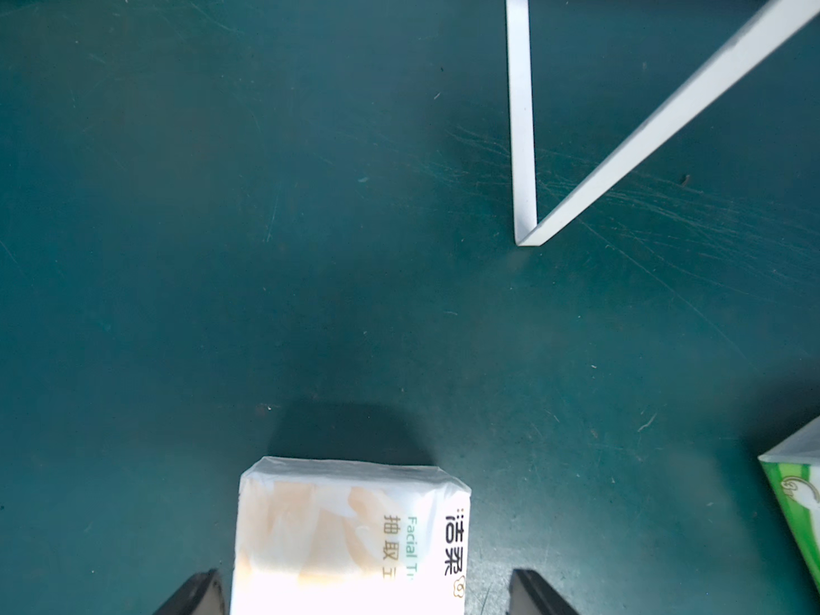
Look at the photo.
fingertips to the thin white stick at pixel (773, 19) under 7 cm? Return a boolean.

false

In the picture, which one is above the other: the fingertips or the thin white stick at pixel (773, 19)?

the thin white stick at pixel (773, 19)

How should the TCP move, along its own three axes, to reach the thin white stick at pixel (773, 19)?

8.1 cm to the right; 11.0 cm up; 3.3 cm forward

